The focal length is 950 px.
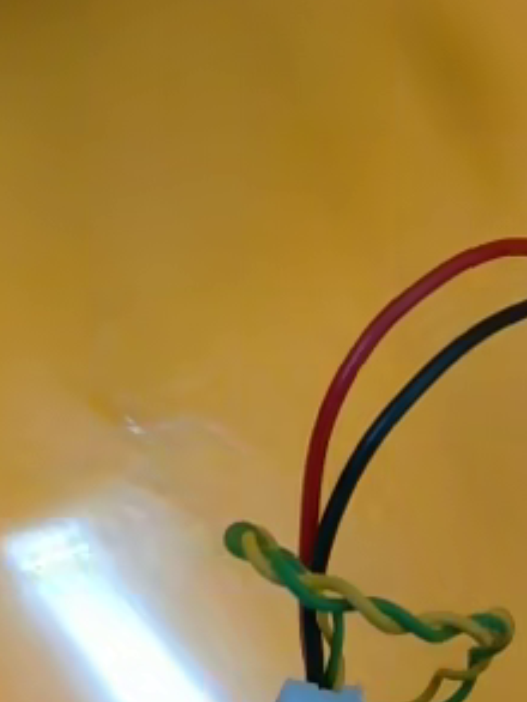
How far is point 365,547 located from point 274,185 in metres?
0.09

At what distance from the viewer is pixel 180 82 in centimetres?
18.5

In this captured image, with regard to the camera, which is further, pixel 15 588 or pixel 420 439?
pixel 15 588

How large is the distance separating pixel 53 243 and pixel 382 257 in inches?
2.76

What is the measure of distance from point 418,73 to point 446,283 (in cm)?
4.3

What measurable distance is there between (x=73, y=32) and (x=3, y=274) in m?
0.06

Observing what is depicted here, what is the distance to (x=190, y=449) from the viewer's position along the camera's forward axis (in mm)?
219

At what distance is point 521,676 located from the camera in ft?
0.75

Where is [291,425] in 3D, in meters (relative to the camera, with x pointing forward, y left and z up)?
(0.212, -0.006, -0.016)

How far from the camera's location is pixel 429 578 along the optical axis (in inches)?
8.75

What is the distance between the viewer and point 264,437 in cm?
21.5

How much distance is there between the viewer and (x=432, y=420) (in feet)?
0.67

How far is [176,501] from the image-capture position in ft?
0.74

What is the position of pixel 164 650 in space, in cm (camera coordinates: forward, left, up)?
(24.5, 2.5, -7.5)

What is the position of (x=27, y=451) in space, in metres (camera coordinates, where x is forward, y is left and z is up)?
(0.228, 0.055, -0.023)

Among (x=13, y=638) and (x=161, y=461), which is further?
(x=13, y=638)

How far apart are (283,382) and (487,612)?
0.242ft

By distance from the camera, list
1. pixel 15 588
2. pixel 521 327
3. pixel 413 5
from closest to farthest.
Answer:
1. pixel 413 5
2. pixel 521 327
3. pixel 15 588

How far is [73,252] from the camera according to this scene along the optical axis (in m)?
0.20

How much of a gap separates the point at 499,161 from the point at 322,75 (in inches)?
1.51

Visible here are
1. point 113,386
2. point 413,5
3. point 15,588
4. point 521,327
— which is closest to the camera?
point 413,5

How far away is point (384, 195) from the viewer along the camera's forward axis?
187 millimetres

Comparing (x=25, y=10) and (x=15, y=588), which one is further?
(x=15, y=588)
